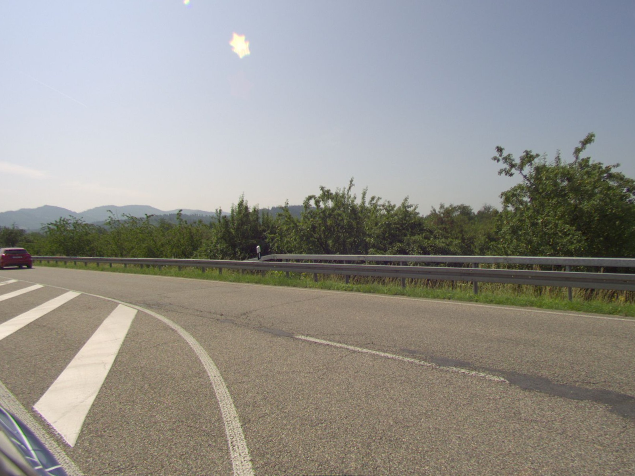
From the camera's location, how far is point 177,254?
31.6m

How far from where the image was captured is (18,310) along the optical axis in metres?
10.4

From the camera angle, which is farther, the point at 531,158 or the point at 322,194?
the point at 322,194

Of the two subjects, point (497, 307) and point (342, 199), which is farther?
point (342, 199)

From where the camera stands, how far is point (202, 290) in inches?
533

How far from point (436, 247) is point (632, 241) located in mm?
7175

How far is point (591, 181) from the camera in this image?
11.0 metres

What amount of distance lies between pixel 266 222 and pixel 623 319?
20.0 metres

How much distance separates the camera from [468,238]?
3014 centimetres

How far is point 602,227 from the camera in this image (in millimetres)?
11219

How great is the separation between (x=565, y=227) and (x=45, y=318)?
42.1ft

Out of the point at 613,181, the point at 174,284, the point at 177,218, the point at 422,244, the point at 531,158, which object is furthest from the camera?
the point at 177,218

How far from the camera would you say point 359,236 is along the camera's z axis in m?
17.3

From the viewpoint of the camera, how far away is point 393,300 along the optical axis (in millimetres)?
9326

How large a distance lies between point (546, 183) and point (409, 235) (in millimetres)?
8572

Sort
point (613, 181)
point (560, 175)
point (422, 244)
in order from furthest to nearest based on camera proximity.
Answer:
point (422, 244) → point (560, 175) → point (613, 181)

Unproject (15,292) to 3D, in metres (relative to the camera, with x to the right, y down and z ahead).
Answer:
(-11.37, 2.02, 15.49)

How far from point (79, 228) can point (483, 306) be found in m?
55.5

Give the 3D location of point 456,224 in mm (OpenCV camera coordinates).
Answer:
(11512, -1092, 32202)

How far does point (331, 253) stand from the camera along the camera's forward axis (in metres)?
18.9

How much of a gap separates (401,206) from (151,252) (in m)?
21.1

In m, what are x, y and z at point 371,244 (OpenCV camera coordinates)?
(2.27, 0.28, 16.46)

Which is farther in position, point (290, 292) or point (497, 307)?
point (290, 292)
